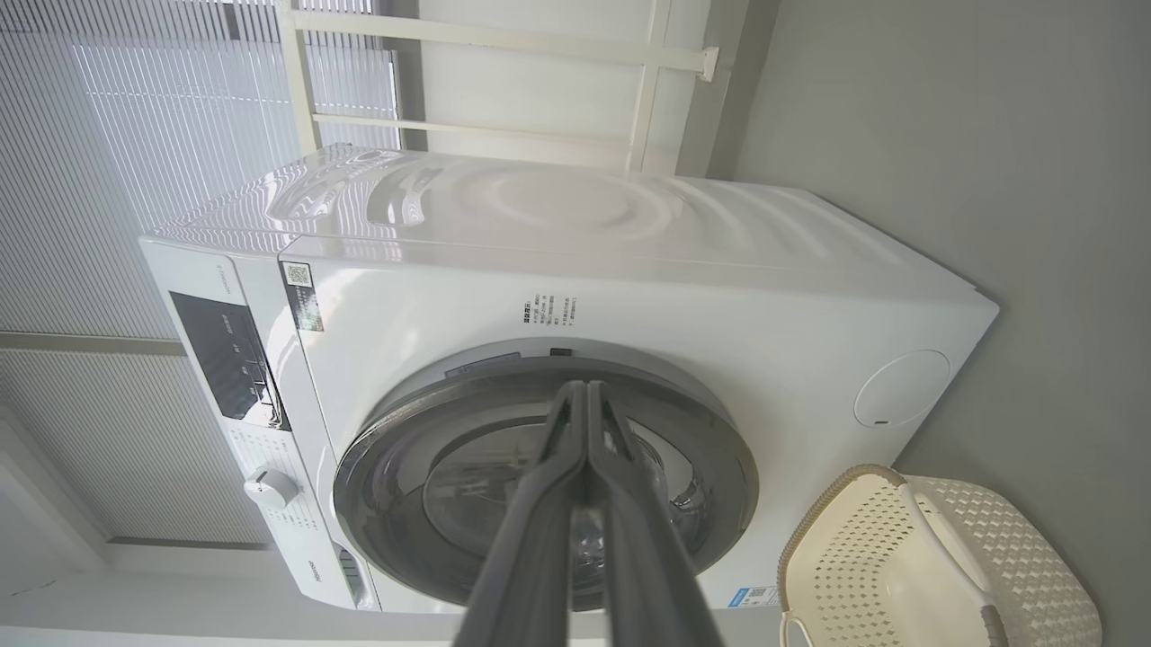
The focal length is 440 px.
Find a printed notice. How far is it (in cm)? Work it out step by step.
Position in the image: (549, 308)
Opposite edges: (523, 307), (577, 312)
Apparent size = sqrt((577 - 523)^2 + (312 - 307)^2) = 54 px
Actual size ≈ 4.8 cm
Depth = focal length * actual size / apparent size = 440 * 4.8 / 54 = 39.1 cm
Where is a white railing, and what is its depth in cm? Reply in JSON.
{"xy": [645, 55], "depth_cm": 96.6}
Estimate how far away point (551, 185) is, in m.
0.595
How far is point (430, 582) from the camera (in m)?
0.569
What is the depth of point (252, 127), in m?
1.009
